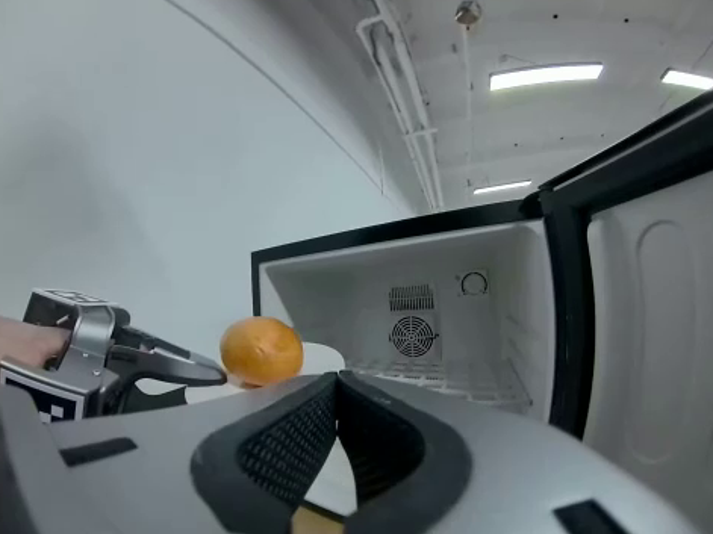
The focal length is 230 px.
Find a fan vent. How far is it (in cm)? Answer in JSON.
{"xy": [414, 338], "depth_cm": 40.1}
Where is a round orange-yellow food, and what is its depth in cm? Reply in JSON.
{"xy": [259, 348], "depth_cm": 19.6}
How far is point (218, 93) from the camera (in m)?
0.61
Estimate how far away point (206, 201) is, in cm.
57.4
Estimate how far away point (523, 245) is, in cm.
20.3
